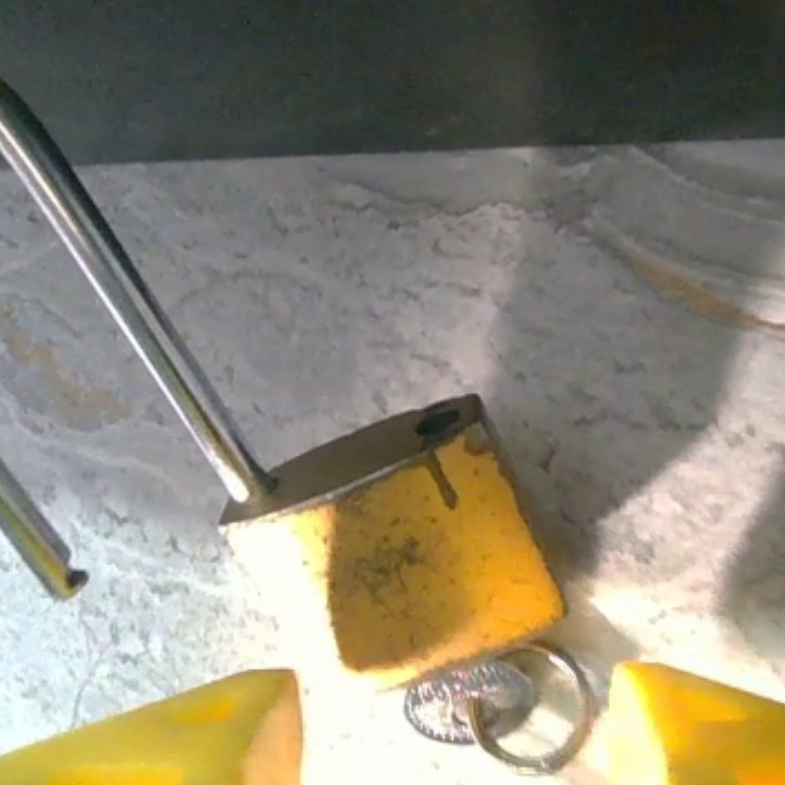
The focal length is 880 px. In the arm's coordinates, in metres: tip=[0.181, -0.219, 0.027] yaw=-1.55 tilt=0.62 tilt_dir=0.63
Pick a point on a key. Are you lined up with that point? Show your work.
Key: pixel (468, 697)
Going straight down, the gripper lands at: (493, 678)
Gap right in the image ≈ -0.003 m
Gap up in the image ≈ -0.003 m
Image right, in the arm's axes = (cos(yaw), sin(yaw)) = (cos(-1.55), sin(-1.55)) = (0.021, -1.000)
Image up, in the arm's axes = (-sin(yaw), cos(yaw)) = (1.000, 0.021)
Move = gap right × image right + gap up × image up = -0.003 × (0.021, -1.000) + (-0.003) × (1.000, 0.021) = (-0.003, 0.003) m
Target = tip + move = (0.181, -0.219) + (-0.003, 0.003) = (0.178, -0.216) m
Length of the move = √((-0.003)² + 0.003²) = 0.004 m
Lined up (within 0.02 m)? 0.004 < 0.02, so yes
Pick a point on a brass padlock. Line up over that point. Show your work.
Brass padlock: pixel (425, 552)
Going straight down, the gripper lands at: (493, 678)
Gap right in the image ≈ 0.000 m
Gap up in the image ≈ 0.018 m
Image right, in the arm's axes = (cos(yaw), sin(yaw)) = (cos(-1.55), sin(-1.55)) = (0.021, -1.000)
Image up, in the arm's axes = (-sin(yaw), cos(yaw)) = (1.000, 0.021)
Move = gap right × image right + gap up × image up = 0.000 × (0.021, -1.000) + 0.018 × (1.000, 0.021) = (0.018, 0.000) m
Target = tip + move = (0.181, -0.219) + (0.018, 0.000) = (0.199, -0.219) m
Length of the move = √(0.018² + 0.000²) = 0.018 m
Lined up to begin with (within 0.02 m)? 0.018 < 0.02, so yes
